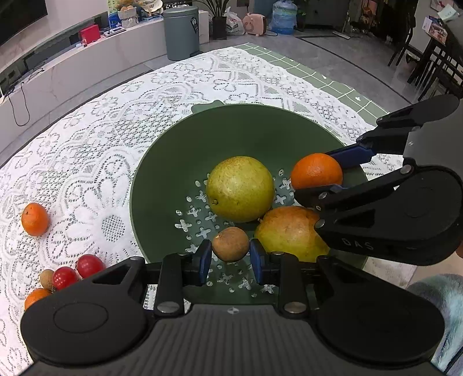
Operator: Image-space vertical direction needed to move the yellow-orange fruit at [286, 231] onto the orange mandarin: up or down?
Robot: Up.
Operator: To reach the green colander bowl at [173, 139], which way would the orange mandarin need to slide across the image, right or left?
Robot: Left.
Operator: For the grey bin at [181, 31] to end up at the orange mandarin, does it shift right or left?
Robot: Right.
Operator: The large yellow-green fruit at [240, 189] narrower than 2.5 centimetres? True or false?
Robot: False.
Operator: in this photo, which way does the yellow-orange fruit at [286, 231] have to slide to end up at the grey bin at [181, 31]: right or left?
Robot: Left.
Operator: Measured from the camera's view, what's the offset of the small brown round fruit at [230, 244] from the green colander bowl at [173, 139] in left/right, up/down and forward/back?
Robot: Right: 5.3 centimetres, down: 8.4 centimetres and back: 4.5 centimetres.
